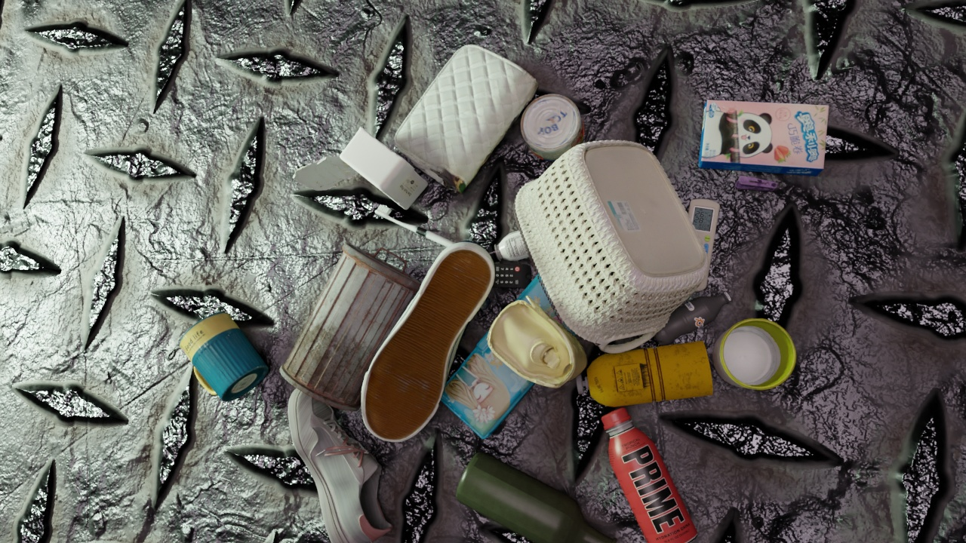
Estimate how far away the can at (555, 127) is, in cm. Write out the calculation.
Edges: (552, 93), (552, 160)
True size ≈ 9.5 cm
Apparent size = 160 - 93 = 67 px
Focal length ≈ 690 px
Distance = focal length · true size / apparent size = 690 · 9.5 / 67 = 97.8 cm
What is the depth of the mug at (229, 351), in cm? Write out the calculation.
Edges: (196, 323), (246, 392)
True size ≈ 12.6 cm
Apparent size = √((246 - 196)² + (392 - 323)²) = 85 px
Distance = focal length · true size / apparent size = 690 · 12.6 / 85 = 102.3 cm
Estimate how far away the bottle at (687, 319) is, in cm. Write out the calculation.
Edges: (653, 338), (730, 297)
True size ≈ 11.3 cm
Apparent size = √((730 - 653)² + (338 - 297)²) = 87 px
Distance = focal length · true size / apparent size = 690 · 11.3 / 87 = 89.6 cm
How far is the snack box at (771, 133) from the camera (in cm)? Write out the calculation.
Edges: (701, 133), (826, 141)
True size ≈ 16.6 cm
Apparent size = √((826 - 701)² + (141 - 133)²) = 125 px
Distance = focal length · true size / apparent size = 690 · 16.6 / 125 = 91.6 cm
